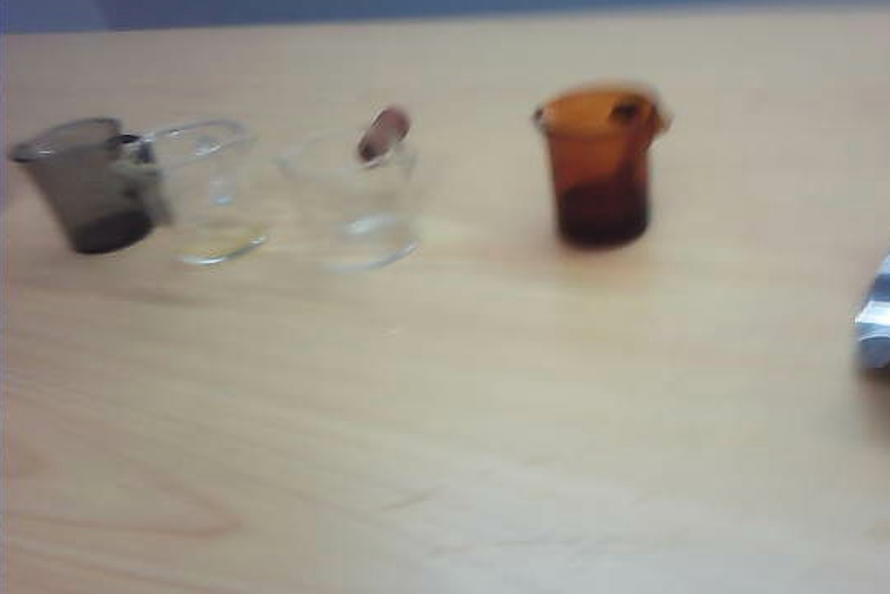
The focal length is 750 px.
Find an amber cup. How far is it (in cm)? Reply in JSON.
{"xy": [599, 162], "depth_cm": 35.3}
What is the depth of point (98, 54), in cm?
82.5
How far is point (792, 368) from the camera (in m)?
0.296
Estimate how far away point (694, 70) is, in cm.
55.5
